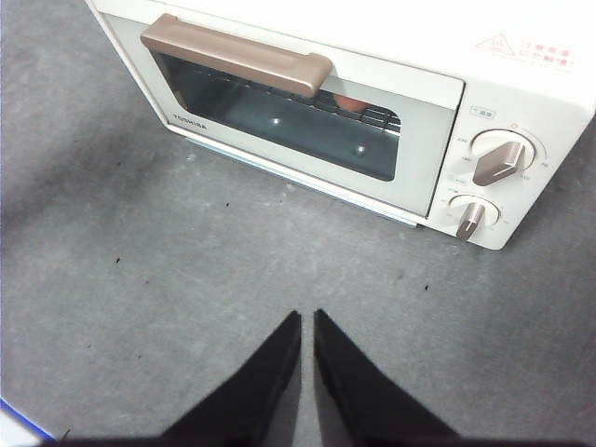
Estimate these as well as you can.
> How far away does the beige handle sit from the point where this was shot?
27 centimetres, roughly.
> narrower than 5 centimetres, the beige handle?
Yep
